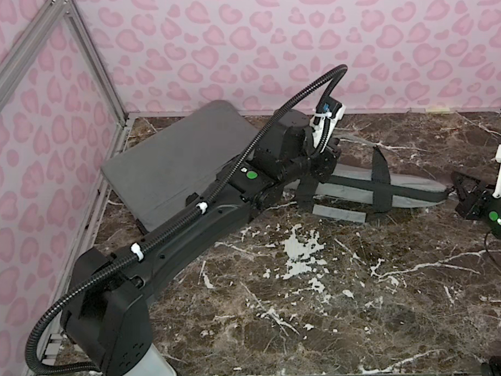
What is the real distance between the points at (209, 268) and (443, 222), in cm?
56.8
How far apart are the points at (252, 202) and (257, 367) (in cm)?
42.5
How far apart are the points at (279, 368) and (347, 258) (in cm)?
27.5
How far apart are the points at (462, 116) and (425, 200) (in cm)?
56.5
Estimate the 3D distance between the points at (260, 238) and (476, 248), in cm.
50.7
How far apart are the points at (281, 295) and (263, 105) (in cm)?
59.5
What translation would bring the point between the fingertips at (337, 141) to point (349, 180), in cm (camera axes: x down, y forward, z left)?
7.6, 0.6, -2.4
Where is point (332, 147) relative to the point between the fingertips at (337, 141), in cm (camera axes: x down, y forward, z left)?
1.3, -9.4, 1.8
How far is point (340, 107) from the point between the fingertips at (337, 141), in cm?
12.2
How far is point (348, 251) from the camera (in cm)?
95.4
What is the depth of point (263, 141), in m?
0.61
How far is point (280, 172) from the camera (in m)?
0.61
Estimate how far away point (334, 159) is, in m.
0.69
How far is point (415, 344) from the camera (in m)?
0.82
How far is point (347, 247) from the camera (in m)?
0.96
